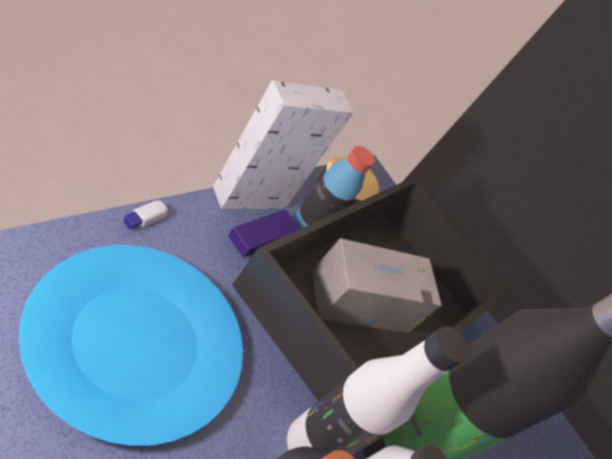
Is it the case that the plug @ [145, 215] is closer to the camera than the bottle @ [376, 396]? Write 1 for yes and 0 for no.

0

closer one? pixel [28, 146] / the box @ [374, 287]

the box @ [374, 287]

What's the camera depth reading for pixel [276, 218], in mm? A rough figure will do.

758 mm

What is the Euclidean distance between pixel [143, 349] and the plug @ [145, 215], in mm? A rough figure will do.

154 mm

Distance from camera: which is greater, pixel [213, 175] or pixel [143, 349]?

pixel [213, 175]

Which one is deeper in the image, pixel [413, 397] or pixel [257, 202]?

pixel [257, 202]

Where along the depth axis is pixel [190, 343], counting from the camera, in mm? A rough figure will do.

621 mm

